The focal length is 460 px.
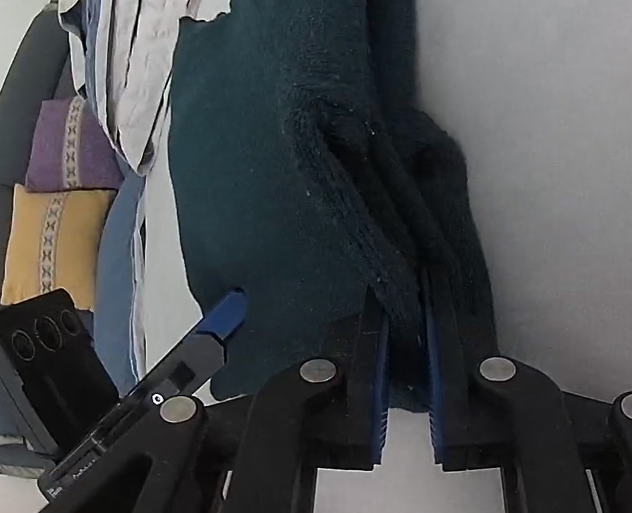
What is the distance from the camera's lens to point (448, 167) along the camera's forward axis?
0.405 ft

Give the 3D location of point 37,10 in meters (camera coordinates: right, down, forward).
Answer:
(-1.583, -1.166, 1.855)

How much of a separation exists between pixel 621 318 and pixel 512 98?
6.4 centimetres

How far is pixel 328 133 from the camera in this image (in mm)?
121

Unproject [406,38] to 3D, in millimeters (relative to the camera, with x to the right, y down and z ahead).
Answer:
(30, -76, 144)

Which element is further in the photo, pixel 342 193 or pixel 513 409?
pixel 342 193

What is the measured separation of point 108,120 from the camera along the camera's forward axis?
1.026 meters

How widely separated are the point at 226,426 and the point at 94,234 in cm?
147.8

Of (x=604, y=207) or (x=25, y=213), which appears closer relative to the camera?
(x=604, y=207)

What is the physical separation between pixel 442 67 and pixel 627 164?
0.074 meters

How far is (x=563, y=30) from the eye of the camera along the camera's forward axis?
9.0 centimetres

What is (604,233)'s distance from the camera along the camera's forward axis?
8.3 centimetres

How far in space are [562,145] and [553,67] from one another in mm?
21

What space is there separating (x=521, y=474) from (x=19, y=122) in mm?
1974

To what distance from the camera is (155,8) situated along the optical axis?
2.382 feet

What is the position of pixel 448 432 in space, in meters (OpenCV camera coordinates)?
(0.021, 0.031, 0.072)

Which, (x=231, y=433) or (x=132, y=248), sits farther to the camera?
(x=132, y=248)

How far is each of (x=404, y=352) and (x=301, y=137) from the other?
2.45 inches

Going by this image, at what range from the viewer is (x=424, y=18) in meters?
0.141

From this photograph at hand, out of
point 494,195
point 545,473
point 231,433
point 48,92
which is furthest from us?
point 48,92

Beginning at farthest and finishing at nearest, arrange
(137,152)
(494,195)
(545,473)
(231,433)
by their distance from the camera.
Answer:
(137,152) → (494,195) → (231,433) → (545,473)

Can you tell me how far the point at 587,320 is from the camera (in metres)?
0.087

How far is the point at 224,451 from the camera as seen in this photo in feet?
0.243
